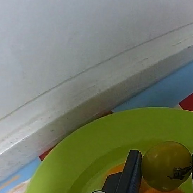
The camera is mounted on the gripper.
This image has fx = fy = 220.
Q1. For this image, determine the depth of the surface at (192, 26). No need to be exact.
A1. Its depth is about 24 cm.

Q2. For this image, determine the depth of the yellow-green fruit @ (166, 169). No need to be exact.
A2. Its depth is about 10 cm.

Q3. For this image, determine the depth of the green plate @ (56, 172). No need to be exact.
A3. Its depth is about 18 cm.

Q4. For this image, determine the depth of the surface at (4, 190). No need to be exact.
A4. Its depth is about 18 cm.

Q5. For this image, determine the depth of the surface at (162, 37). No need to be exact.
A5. Its depth is about 23 cm.

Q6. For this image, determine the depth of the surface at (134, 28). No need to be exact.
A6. Its depth is about 20 cm.

